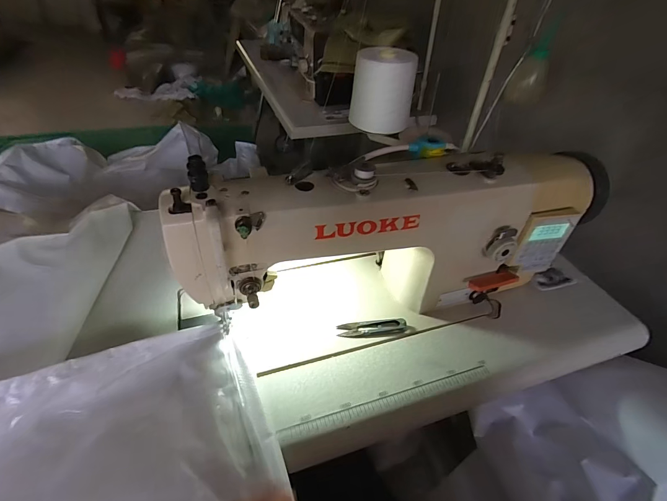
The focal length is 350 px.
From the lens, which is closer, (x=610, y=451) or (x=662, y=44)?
(x=610, y=451)

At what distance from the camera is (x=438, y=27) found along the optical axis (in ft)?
3.553

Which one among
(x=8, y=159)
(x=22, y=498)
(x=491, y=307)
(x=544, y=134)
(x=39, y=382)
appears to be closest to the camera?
(x=22, y=498)

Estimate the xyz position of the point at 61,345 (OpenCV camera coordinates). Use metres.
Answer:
(-0.344, 0.121, 0.438)

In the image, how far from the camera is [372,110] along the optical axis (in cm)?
79.4

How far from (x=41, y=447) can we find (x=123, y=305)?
0.225 metres

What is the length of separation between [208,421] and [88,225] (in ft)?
1.195

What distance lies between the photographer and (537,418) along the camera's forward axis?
60.5 centimetres

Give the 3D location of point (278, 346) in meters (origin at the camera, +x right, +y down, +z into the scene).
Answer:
(-0.076, 0.132, 0.476)

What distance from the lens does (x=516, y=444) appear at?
1.949 ft

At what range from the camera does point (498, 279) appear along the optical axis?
51.6 centimetres

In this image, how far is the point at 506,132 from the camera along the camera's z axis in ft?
3.659

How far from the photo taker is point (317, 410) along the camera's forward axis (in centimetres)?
41.9

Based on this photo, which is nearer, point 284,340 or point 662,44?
point 284,340

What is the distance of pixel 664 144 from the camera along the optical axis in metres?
0.708

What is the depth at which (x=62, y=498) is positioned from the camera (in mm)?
325

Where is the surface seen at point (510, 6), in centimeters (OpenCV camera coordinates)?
(31.9, -44.0, 62.3)

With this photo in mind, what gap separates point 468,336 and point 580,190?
0.264 metres

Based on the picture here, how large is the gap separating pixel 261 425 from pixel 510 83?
2.470 ft

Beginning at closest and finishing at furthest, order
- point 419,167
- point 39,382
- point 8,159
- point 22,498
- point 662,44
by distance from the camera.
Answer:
point 22,498 < point 39,382 < point 419,167 < point 662,44 < point 8,159

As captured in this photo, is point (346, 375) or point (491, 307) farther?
point (491, 307)

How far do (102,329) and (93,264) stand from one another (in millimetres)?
107

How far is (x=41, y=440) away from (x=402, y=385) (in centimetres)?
39.8
